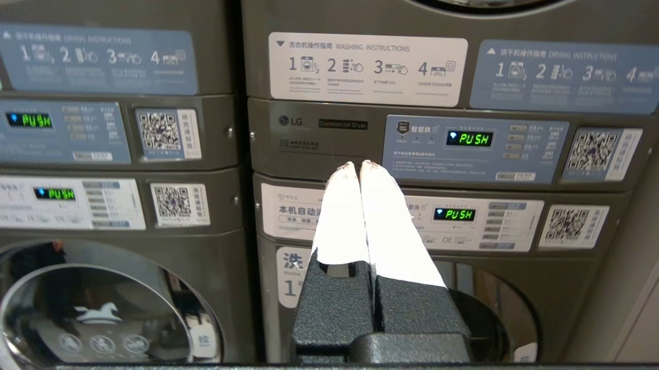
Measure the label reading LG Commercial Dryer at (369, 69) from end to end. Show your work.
Real span ≈ 28.3 cm
Edge pixels: (270, 66), (462, 72)
Span in the image = √((462 - 270)² + (72 - 66)²) = 192 px
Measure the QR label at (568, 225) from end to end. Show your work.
Real span ≈ 10.3 cm
Edge pixels: (545, 225), (601, 227)
Span in the image = √((601 - 545)² + (227 - 225)²) = 56 px
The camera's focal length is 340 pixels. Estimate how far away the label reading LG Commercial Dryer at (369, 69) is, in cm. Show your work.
Distance from the camera = focal length × real span / span in the image = 340 × 28.3 / 192 = 50.1 cm
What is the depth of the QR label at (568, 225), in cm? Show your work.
Distance from the camera = focal length × real span / span in the image = 340 × 10.3 / 56 = 62.5 cm
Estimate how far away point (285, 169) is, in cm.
56.8
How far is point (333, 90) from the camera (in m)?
0.51
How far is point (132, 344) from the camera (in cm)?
76.3
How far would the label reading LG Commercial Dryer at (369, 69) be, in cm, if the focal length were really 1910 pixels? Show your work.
Distance from the camera = focal length × real span / span in the image = 1910 × 28.3 / 192 = 281.5 cm
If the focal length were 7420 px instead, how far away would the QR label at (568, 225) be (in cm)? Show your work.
Distance from the camera = focal length × real span / span in the image = 7420 × 10.3 / 56 = 1364.8 cm
